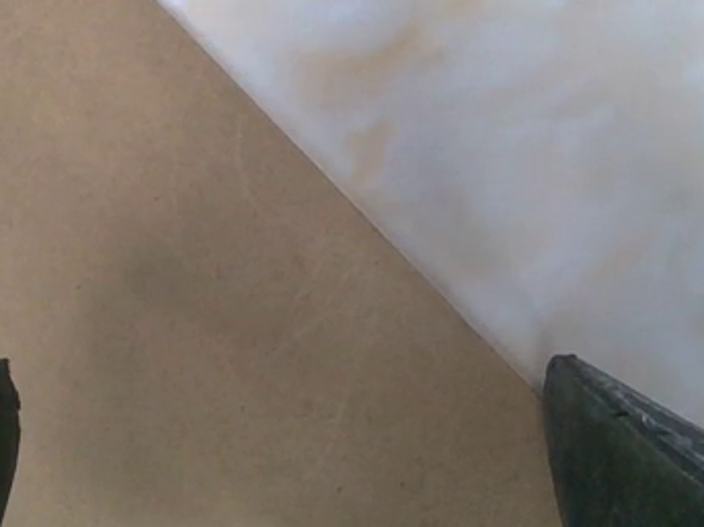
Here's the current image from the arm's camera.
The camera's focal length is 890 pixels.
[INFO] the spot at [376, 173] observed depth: 16 centimetres
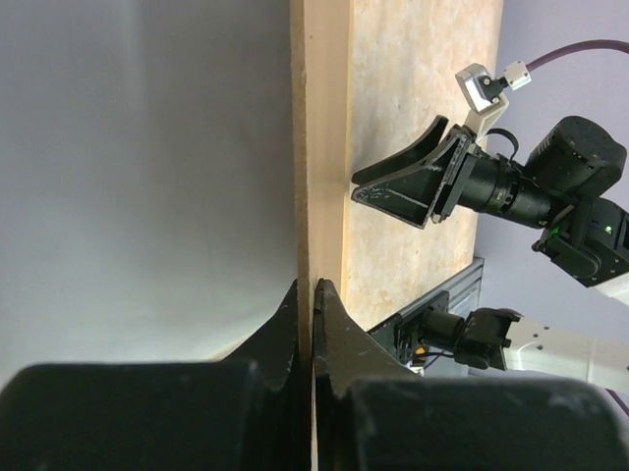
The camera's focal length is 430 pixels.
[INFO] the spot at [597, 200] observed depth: 43 centimetres
